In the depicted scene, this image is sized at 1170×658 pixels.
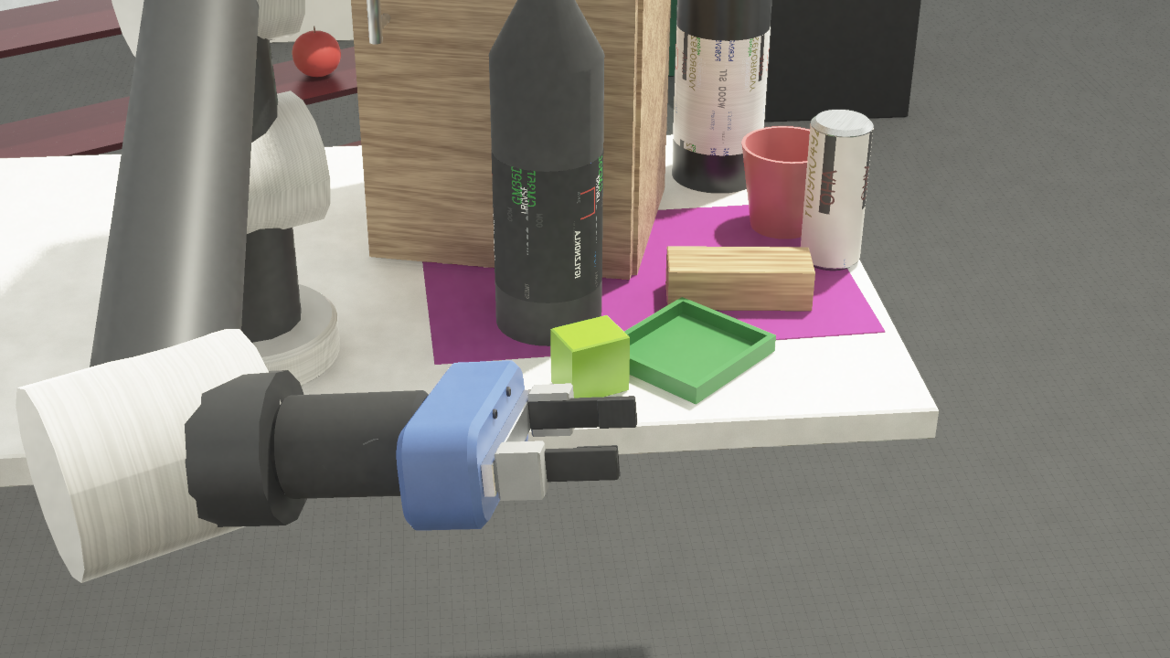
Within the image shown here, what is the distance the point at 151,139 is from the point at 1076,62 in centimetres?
302.9

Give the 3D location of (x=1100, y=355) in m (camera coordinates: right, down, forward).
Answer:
(0.809, 0.041, 2.495)

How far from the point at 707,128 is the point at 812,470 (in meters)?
0.839

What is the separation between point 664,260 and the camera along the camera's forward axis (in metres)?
1.416

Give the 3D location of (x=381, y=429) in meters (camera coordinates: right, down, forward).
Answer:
(-0.099, 0.049, 0.770)

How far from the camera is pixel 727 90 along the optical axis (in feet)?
4.874

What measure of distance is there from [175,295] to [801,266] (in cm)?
62.9

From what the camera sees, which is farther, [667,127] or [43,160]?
[667,127]

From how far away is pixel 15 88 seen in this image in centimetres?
343.9

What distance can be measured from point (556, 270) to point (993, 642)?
3.090ft

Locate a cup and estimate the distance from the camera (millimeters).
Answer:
[776,179], 1415 millimeters

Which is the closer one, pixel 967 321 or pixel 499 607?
pixel 499 607

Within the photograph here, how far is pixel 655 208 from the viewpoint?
1.487 m

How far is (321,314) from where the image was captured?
1263mm

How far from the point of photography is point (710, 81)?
4.867 feet

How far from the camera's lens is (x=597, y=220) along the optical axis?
1.257 meters

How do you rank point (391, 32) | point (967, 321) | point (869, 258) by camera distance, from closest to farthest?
1. point (391, 32)
2. point (967, 321)
3. point (869, 258)

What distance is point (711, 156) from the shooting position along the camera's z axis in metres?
1.521

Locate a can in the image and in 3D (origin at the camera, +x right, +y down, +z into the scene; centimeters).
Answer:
[836, 188], at (21.5, -12.0, 135.6)
